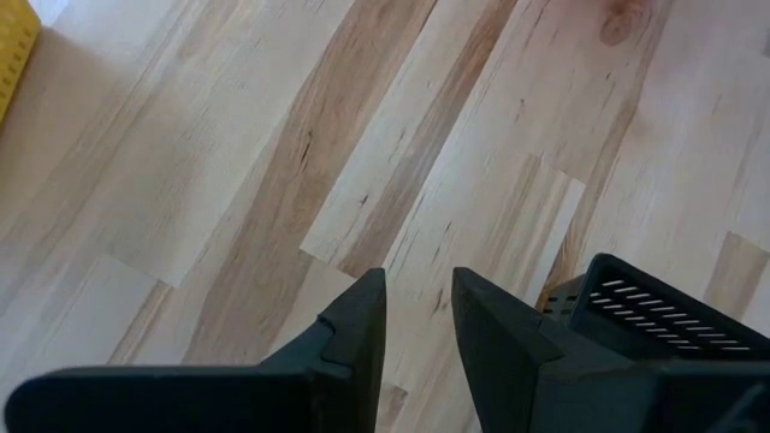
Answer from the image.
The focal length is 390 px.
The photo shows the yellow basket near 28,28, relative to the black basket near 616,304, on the left.
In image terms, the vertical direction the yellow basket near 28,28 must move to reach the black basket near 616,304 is down.
